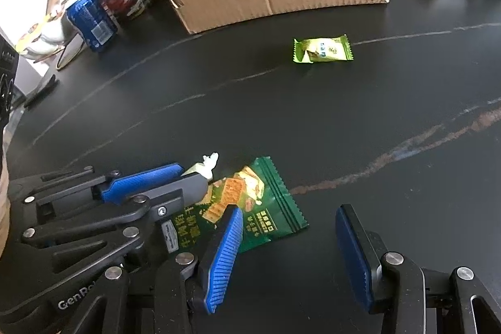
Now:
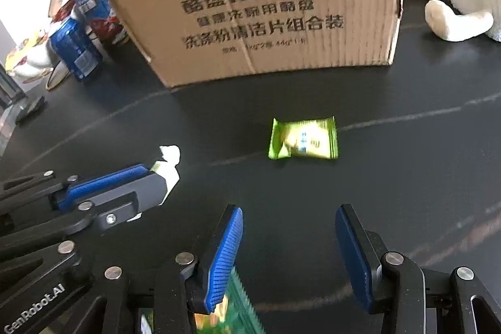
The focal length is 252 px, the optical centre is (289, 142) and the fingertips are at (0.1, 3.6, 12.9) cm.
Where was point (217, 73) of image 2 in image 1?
[239, 15]
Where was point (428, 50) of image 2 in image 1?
out of view
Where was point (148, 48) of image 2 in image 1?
out of view
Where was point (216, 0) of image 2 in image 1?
out of view
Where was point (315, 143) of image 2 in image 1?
[332, 50]
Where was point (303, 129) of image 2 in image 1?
[321, 41]
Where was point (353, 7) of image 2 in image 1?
out of view
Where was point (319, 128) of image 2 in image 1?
[334, 42]
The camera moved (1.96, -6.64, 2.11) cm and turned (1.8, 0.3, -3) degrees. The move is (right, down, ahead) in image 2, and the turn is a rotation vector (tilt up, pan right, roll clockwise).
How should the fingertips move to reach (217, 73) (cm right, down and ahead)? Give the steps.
Match in image 1: (239, 15)
Lens distortion: too large to triangulate
Depth ≈ 22.8 cm
Right of the camera ≈ -6.8 cm
Down from the camera ≈ -6.7 cm
From the fingertips = (right, down, depth) - fingertips = (-6.8, -6.7, 22.8) - (0.1, 3.6, 12.9) = (-6.9, -10.3, 9.9) cm
Is that point where the fingertips would close? no
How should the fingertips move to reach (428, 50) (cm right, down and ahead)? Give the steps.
Match in image 1: out of view, so can't triangulate
Depth ≈ 21.7 cm
Right of the camera ≈ 14.4 cm
Down from the camera ≈ -9.5 cm
From the fingertips = (right, down, depth) - fingertips = (14.4, -9.5, 21.7) - (0.1, 3.6, 12.9) = (14.3, -13.1, 8.8) cm
Is that point where the fingertips would close? no
